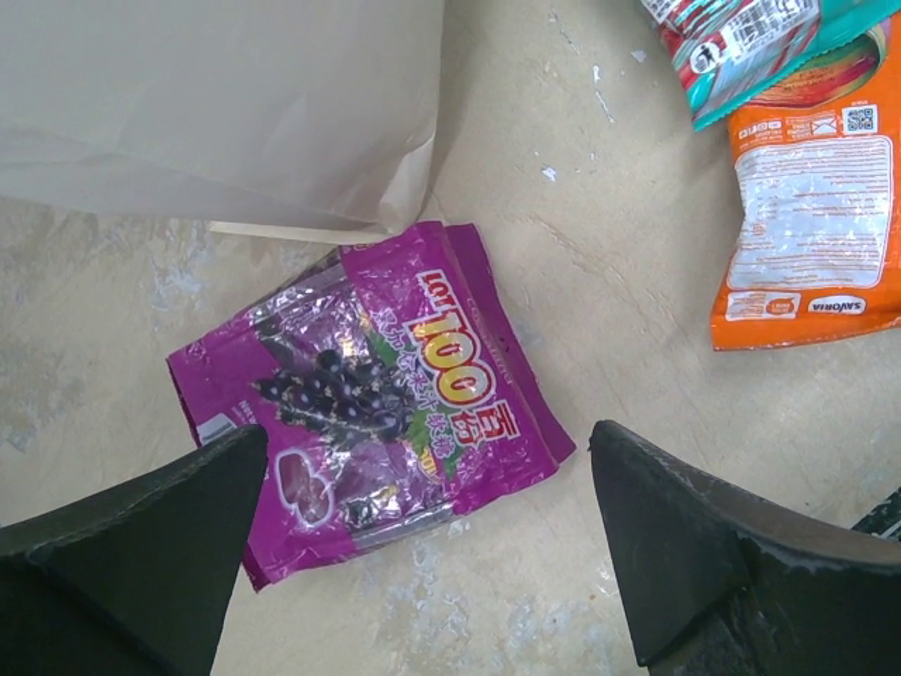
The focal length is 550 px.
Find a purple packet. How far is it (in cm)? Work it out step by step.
Location: (386, 379)
Edge pixels: (316, 265), (418, 530)
Apparent size = sqrt((418 - 316)^2 + (530 - 265)^2) = 284 px
Physical size: about 13.1 cm
Distance = focal length * physical size / apparent size = 550 * 13.1 / 284 = 25.4 cm
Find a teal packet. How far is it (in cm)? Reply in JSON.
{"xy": [734, 48], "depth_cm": 22.4}
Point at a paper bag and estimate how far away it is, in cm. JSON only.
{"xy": [283, 116], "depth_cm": 19.5}
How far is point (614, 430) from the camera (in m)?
0.136
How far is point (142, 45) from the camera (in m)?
0.145
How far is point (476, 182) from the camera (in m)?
0.293
